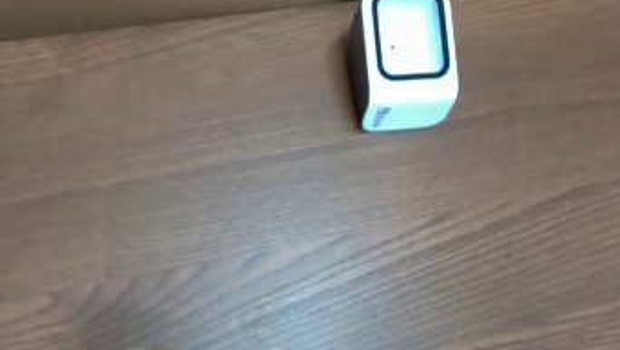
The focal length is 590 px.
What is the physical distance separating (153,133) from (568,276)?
429mm

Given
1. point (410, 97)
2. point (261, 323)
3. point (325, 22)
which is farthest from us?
point (325, 22)

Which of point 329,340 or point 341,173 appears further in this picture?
point 341,173

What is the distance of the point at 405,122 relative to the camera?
1.948 ft

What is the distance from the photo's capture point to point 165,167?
551 mm

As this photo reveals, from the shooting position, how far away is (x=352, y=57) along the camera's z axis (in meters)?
0.604

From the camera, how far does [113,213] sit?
527 millimetres

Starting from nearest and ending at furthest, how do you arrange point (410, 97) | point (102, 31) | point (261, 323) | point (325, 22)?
1. point (261, 323)
2. point (410, 97)
3. point (102, 31)
4. point (325, 22)

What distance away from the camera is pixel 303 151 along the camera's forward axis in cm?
58.2

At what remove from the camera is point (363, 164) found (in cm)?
58.8

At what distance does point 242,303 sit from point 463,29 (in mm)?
393

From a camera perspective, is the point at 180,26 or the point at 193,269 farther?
the point at 180,26

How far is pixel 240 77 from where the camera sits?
1.969ft

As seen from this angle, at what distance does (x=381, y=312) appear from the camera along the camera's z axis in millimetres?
536

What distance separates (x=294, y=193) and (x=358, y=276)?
99 mm

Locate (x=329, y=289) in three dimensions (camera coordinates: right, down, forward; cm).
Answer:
(1.7, 10.4, 53.6)

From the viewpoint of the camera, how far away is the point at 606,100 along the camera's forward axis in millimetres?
671

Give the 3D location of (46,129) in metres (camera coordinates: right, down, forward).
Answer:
(-0.247, -0.042, 0.544)

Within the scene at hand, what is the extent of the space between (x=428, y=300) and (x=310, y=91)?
237 mm

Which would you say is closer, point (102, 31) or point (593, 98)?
point (102, 31)

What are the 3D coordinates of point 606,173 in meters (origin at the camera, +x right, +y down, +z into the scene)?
(0.317, -0.002, 0.635)

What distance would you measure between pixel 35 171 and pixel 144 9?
0.194m

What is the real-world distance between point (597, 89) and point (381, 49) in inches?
11.31
